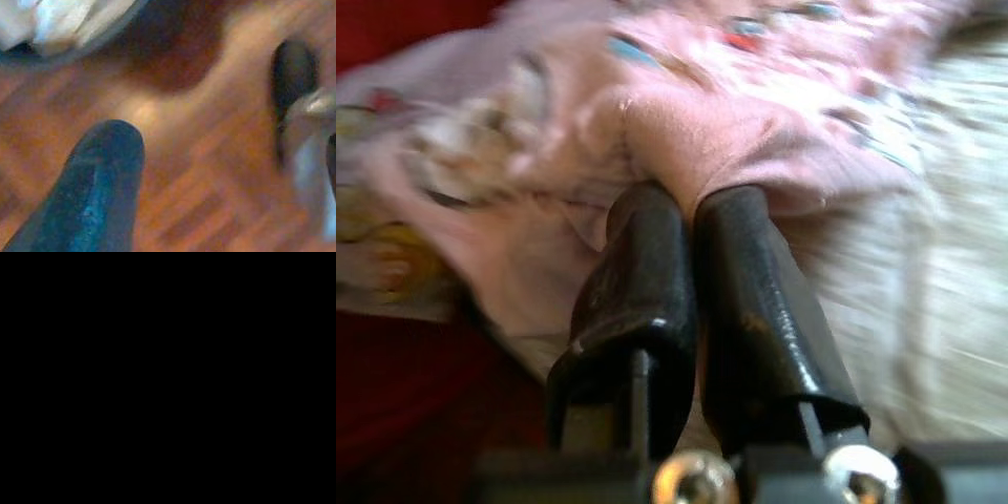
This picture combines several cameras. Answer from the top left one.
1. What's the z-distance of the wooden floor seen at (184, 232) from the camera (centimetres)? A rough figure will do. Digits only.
63
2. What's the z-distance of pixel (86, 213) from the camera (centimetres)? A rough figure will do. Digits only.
6
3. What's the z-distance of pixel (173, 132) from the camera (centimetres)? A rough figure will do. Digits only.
63
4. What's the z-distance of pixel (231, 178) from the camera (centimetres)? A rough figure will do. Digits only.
62
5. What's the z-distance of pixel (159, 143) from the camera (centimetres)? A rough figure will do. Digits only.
63
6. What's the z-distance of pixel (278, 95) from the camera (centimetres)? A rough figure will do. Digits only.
59
